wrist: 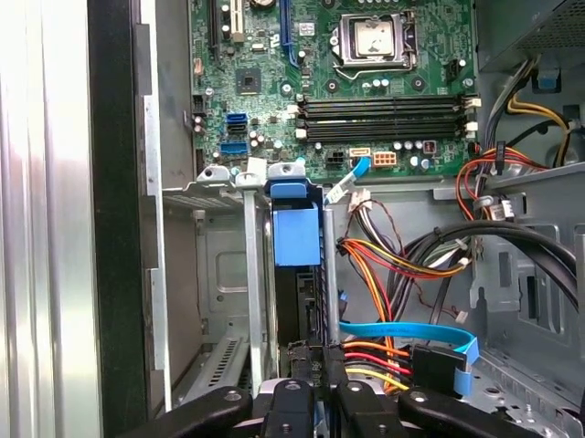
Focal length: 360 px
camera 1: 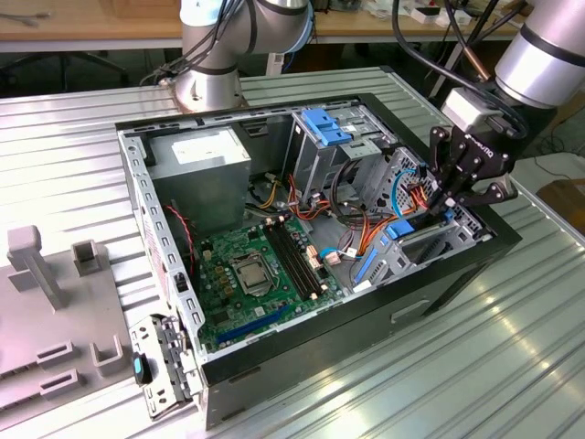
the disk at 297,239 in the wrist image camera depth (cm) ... 16.9
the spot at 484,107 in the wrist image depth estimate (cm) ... 32.3
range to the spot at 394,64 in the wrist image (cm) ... 31.1
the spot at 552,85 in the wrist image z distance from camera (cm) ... 32.4
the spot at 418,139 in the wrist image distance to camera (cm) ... 31.1
